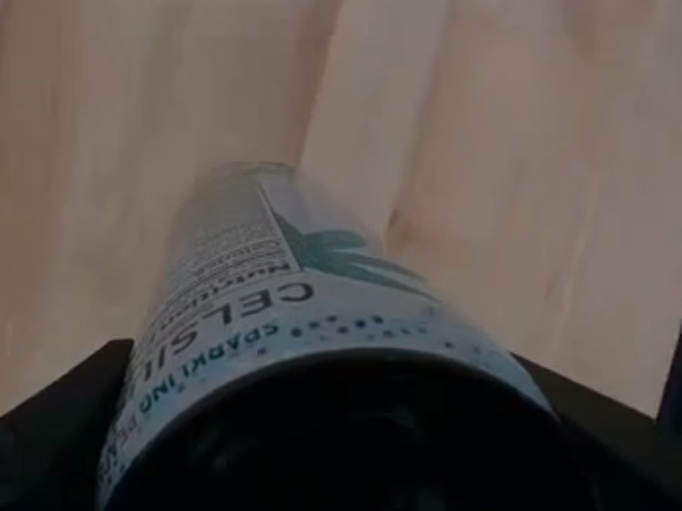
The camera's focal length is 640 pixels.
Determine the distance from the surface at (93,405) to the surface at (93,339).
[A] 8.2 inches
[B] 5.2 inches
A
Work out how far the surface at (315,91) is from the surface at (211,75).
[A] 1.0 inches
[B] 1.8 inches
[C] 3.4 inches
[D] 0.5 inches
B
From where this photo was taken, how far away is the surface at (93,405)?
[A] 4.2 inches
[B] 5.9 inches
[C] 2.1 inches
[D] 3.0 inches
D
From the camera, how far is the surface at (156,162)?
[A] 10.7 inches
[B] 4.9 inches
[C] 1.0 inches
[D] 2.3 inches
A
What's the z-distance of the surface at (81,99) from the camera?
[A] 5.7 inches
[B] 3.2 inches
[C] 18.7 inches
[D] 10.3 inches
D
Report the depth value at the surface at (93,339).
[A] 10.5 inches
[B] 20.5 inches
A
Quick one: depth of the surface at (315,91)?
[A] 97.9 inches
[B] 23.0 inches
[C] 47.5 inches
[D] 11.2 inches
D
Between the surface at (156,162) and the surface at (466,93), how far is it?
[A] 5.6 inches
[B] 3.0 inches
A
